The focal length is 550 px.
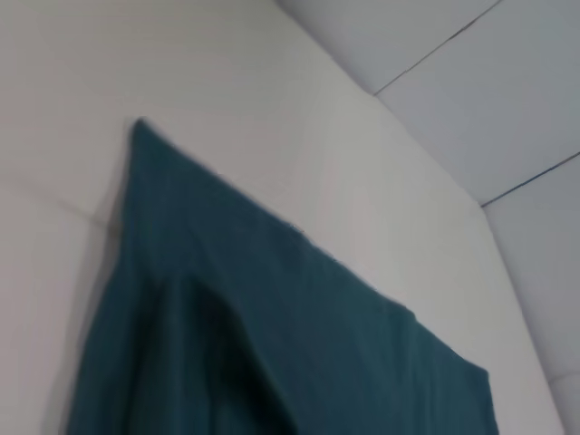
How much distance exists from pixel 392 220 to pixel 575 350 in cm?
44.4

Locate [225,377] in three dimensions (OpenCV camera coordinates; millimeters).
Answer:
(-36, 94, 335)

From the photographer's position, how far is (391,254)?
0.68 meters

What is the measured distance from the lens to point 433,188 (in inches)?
38.03

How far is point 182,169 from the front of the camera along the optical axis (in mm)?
425

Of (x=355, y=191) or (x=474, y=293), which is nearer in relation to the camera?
(x=355, y=191)

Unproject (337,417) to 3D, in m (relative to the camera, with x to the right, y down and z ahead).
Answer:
(0.040, 0.147, 0.417)

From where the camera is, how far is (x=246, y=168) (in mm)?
516

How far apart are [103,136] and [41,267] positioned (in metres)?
0.12

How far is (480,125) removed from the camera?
1007mm

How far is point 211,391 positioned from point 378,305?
0.28m

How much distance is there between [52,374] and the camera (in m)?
0.27

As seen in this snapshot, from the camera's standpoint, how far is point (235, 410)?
0.33m

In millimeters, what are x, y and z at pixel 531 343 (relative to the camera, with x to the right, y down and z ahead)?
(423, 208, 955)

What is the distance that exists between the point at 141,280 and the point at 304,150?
342 mm

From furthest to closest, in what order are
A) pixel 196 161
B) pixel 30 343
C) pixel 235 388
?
pixel 196 161, pixel 235 388, pixel 30 343

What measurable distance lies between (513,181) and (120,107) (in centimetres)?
90.8

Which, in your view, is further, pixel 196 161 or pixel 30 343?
pixel 196 161

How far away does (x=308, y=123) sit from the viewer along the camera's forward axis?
68.6cm

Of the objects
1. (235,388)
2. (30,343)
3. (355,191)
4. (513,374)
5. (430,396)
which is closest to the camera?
(30,343)

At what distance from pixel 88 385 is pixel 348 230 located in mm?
386

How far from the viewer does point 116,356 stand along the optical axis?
295 millimetres

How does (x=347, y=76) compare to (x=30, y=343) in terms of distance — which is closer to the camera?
(x=30, y=343)
